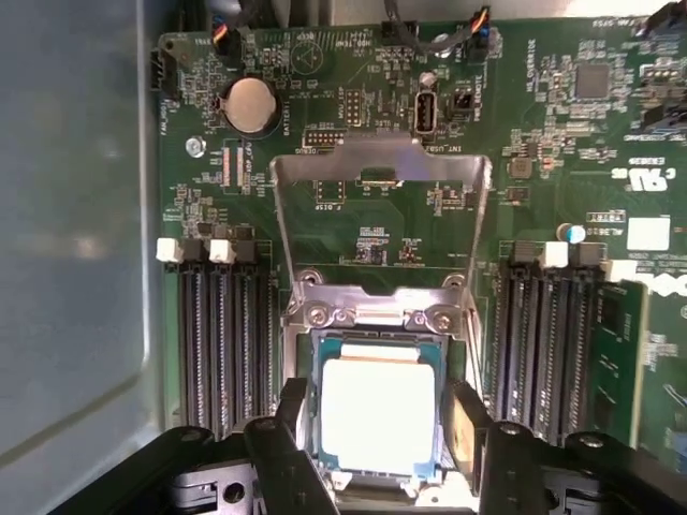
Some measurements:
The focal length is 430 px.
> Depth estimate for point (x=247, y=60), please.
Roughly 16.2 cm from the viewpoint.
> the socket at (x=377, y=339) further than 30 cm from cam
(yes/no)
no
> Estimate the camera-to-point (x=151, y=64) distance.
That's 15.9 cm.
